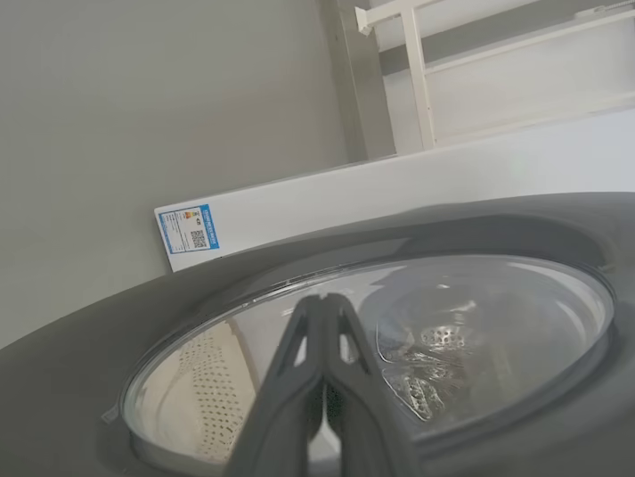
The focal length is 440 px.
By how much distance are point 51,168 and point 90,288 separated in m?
0.16

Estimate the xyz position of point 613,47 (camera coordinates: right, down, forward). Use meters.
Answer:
(0.642, -0.413, 0.890)

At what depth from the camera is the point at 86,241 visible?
57.1 centimetres

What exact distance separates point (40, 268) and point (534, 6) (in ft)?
3.39

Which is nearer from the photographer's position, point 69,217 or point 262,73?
point 69,217

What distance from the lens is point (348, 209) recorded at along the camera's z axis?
49.8 cm

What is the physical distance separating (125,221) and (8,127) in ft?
0.59

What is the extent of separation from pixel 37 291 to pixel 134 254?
0.450 ft

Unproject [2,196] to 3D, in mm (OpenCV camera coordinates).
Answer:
(-354, -47, 494)

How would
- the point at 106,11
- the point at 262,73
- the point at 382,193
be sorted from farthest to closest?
1. the point at 262,73
2. the point at 106,11
3. the point at 382,193

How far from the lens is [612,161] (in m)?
0.35

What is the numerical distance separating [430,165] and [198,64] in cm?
50.2

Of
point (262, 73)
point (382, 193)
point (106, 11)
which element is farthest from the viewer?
point (262, 73)

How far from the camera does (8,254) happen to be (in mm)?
494

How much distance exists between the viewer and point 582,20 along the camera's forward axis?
2.892 feet

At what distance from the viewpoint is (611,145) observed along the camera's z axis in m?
0.34

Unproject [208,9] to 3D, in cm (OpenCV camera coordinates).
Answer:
(-19.2, -40.8, 76.9)

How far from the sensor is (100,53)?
600 mm

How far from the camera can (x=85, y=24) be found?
1.921 ft

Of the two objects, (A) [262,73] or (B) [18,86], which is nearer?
(B) [18,86]

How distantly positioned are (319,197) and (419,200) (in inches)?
4.87

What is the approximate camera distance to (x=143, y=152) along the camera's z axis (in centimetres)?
65.3

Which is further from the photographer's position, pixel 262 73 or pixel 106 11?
pixel 262 73
